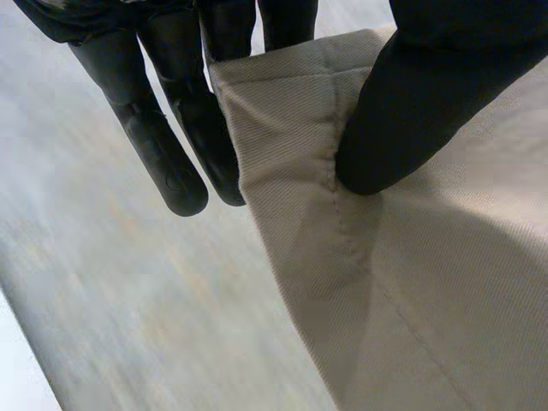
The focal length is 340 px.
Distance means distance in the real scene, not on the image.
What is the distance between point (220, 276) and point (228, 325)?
7.9 centimetres

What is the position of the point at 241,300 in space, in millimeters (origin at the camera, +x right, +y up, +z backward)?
(-53, -148, -542)

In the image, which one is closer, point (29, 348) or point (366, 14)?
point (29, 348)

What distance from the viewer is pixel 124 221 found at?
0.560 metres

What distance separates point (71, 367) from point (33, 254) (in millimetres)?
193

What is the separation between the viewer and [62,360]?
20.78 inches

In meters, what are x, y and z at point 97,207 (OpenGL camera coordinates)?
(-0.299, 0.001, -0.563)

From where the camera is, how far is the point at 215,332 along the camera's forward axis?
0.535 m

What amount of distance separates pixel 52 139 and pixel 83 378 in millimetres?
402

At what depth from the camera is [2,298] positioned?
1.761 feet

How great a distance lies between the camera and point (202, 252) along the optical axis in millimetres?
553

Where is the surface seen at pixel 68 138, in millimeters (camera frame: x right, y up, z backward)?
(-359, 122, -582)

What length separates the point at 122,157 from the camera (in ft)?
1.891

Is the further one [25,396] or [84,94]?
[84,94]

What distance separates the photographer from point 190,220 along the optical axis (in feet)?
1.839

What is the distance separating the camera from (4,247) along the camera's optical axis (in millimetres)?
552

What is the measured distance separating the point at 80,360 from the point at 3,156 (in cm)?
37.3

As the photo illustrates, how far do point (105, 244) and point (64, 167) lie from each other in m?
0.155

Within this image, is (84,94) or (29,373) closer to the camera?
(29,373)

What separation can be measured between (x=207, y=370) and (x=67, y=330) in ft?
0.770

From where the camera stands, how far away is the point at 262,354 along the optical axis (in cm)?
53.0
